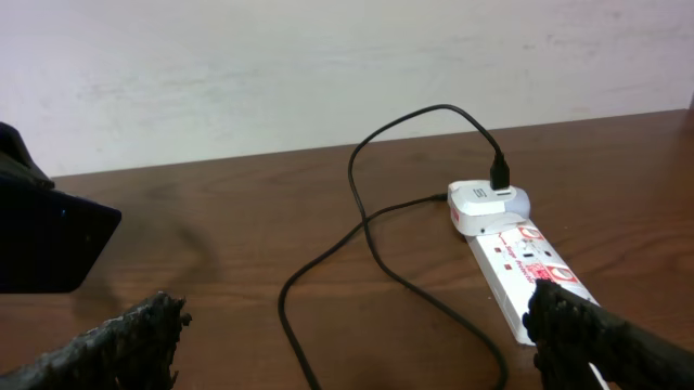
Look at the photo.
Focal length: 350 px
Operator: pale wall visible? Format: JSON
Robot: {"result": true}
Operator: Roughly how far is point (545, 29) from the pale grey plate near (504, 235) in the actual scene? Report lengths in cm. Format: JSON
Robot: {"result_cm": null}
Operator: At which pixel can you see a white adapter, and how far away, in cm? Format: JSON
Robot: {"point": [484, 203], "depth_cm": 32.2}
Operator: How far from the camera would you say the socket near (521, 265) is? Report lengths in cm. Format: JSON
Robot: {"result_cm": 29.4}
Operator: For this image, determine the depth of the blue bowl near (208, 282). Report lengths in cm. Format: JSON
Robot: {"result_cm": null}
